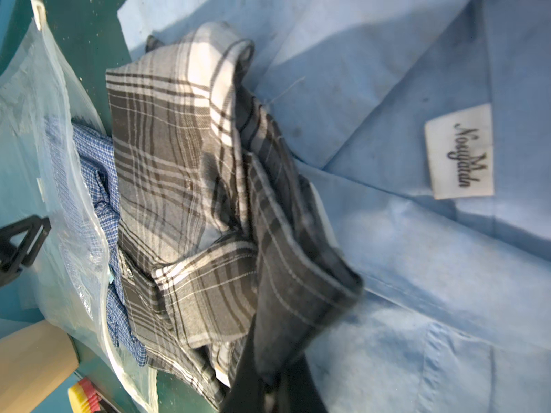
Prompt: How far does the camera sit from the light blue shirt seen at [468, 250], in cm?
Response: Roughly 10.5 centimetres

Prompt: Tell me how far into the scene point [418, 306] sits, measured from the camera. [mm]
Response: Roughly 118 millimetres

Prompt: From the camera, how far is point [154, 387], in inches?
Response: Roughly 13.2 inches

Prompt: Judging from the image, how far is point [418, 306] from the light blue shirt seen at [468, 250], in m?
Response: Roughly 0.033 metres

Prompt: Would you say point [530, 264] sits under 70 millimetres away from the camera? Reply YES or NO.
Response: NO

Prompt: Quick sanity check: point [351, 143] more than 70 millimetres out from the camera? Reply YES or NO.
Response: YES

